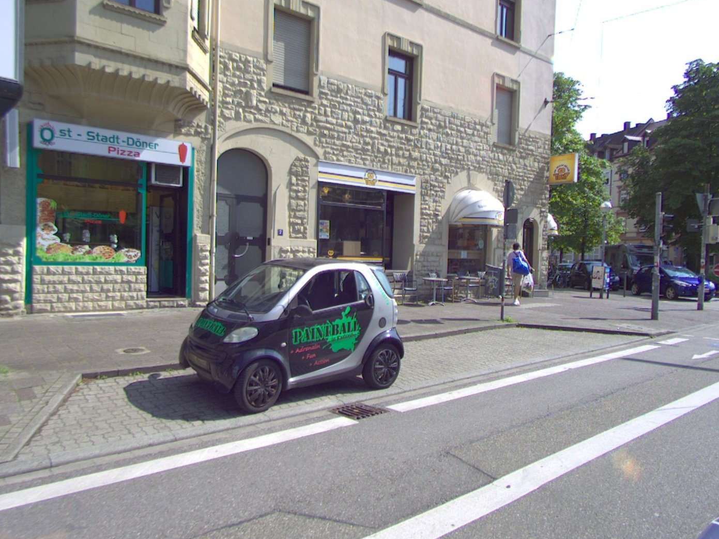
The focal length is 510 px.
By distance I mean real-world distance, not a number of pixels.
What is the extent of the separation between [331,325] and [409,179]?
10.2 m

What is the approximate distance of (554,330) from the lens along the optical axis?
11628mm

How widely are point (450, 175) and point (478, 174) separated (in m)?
1.33

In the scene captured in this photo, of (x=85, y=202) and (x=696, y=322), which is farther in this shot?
(x=696, y=322)

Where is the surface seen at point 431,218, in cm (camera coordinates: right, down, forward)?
(219, -151, 1602)

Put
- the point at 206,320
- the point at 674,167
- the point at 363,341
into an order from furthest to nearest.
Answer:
1. the point at 674,167
2. the point at 363,341
3. the point at 206,320

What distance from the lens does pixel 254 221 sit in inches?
492

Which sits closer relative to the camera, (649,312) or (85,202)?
(85,202)

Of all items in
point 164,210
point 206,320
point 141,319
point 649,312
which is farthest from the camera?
point 649,312

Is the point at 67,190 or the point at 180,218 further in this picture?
the point at 67,190

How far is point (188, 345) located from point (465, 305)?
10043mm

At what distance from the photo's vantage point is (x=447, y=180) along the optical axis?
16381 millimetres

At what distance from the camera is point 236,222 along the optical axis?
1200 cm

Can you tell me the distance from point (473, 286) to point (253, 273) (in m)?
12.1

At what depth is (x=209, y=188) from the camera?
440 inches

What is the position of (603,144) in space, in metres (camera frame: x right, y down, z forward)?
(37.80, -18.66, 83.38)

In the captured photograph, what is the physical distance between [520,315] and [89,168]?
1218 centimetres

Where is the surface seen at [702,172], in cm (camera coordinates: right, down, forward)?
(1899, -519, 3026)

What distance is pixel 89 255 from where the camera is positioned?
9633mm

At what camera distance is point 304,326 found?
5.53 m

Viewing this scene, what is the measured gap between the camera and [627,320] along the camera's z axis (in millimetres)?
13545

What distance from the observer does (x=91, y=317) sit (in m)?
8.87

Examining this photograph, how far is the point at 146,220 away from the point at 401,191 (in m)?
7.54
